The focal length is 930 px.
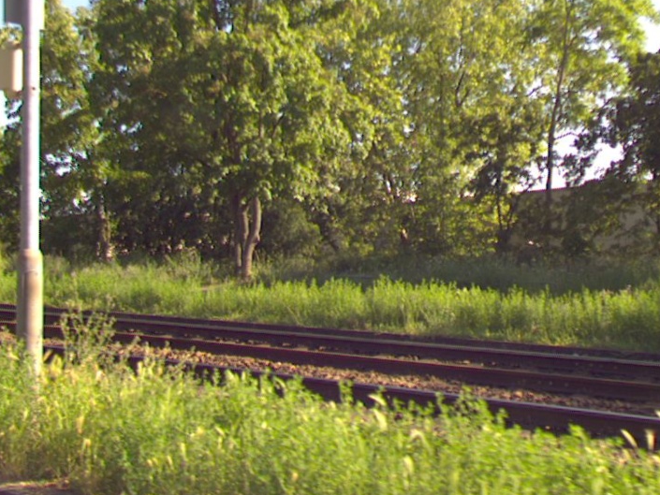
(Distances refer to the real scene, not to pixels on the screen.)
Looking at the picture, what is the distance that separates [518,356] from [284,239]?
24113 mm

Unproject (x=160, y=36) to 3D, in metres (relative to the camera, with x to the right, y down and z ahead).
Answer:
(-4.16, -5.05, 23.09)

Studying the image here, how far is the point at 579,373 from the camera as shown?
33.2 ft

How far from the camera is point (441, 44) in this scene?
4180 centimetres

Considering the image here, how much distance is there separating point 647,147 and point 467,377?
16.6 meters

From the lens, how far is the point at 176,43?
24.7 metres

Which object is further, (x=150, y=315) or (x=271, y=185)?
(x=271, y=185)

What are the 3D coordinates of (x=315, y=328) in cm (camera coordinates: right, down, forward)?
(-21, 120, 1432)

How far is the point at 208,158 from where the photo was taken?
26.0 metres

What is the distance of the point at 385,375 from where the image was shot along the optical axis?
11488mm

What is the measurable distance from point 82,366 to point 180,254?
2920cm

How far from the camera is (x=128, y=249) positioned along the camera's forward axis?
40.0 m

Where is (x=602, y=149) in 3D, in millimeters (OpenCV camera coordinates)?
(8838, -3100, 29863)

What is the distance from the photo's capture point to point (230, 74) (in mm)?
24060

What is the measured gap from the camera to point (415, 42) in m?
45.1

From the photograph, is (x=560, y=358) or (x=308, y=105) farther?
(x=308, y=105)

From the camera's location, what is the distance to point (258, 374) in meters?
11.2

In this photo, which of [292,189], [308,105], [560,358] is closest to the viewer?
[560,358]

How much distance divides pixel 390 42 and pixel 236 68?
20552mm

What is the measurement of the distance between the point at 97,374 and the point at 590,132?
26382 mm

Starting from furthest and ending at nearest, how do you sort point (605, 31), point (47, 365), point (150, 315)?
1. point (605, 31)
2. point (150, 315)
3. point (47, 365)

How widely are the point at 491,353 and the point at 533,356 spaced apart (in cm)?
60

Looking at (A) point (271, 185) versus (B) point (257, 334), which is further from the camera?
(A) point (271, 185)
